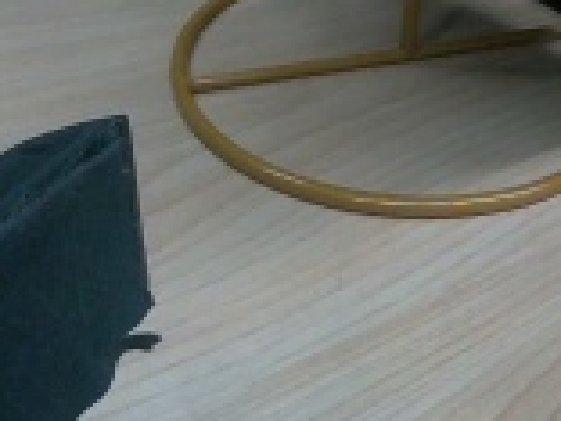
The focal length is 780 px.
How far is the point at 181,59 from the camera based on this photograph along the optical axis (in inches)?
10.59

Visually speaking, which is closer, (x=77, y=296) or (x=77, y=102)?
(x=77, y=296)

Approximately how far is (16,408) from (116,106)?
0.191m

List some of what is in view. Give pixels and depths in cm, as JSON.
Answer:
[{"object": "gold stand", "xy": [408, 84], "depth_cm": 26.0}]

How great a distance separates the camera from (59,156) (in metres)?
0.085

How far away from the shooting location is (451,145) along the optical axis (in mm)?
235

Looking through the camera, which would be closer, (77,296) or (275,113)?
(77,296)

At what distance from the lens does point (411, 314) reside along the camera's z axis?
189 millimetres

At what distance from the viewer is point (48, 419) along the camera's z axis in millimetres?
81

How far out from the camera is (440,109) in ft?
0.816

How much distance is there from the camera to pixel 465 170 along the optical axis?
0.738ft

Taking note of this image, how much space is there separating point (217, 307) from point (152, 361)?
1.9 cm

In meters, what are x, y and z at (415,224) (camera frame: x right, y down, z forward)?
(0.037, 0.004, 0.211)

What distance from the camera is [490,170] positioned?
224mm

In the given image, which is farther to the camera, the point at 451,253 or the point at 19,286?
the point at 451,253

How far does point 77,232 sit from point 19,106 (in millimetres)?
190

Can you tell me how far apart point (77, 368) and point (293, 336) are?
10.5 cm

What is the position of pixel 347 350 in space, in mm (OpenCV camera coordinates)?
(16, 32, 183)
